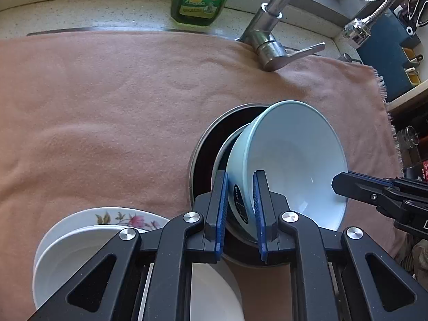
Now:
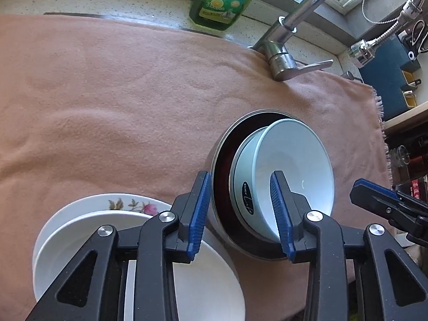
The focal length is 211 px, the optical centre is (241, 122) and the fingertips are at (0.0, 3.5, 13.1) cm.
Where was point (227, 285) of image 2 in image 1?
[222, 297]
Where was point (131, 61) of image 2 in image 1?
[111, 70]
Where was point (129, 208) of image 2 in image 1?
[116, 221]
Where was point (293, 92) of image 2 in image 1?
[286, 81]
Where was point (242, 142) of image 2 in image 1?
[226, 141]
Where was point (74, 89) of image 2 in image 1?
[57, 106]
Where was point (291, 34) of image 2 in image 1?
[277, 20]
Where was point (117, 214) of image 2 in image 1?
[104, 228]
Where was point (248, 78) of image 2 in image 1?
[235, 72]
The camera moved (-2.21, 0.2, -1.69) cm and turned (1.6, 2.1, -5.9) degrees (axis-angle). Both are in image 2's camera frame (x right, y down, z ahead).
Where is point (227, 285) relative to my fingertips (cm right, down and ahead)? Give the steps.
In image 1: (222, 297)
Lens distortion: too large to triangulate
Depth ≈ 13.7 cm
Right of the camera ≈ -1.2 cm
Down from the camera ≈ 13.6 cm
Offset = (right, down, depth) - fingertips = (-1.2, 13.6, 13.7) - (0.0, 3.5, 13.1) = (-1.2, 10.1, 0.6) cm
Is that point where the fingertips would close? no
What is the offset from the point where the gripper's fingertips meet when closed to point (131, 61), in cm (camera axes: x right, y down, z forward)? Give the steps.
In image 1: (111, 70)
Lens distortion: too large to triangulate
Depth ≈ 22.5 cm
Right of the camera ≈ -13.4 cm
Down from the camera ≈ -7.4 cm
Offset = (right, down, depth) - fingertips = (-13.4, -7.4, 22.5) - (0.0, 3.5, 13.1) = (-13.4, -10.9, 9.4) cm
Is that point where the fingertips would close? no
